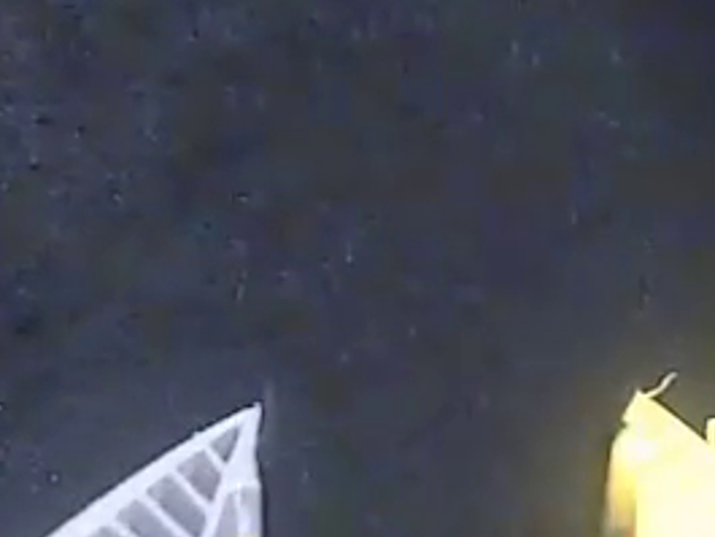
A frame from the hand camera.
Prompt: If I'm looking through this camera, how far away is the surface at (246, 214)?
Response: Approx. 22.7cm

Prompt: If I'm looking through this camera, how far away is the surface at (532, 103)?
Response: Approx. 26.3cm

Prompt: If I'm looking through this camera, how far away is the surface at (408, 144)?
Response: Approx. 24.6cm

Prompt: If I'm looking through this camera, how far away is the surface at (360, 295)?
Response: Approx. 23.3cm

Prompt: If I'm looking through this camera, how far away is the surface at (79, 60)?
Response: Approx. 22.1cm

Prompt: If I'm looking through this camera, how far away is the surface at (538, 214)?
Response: Approx. 25.6cm

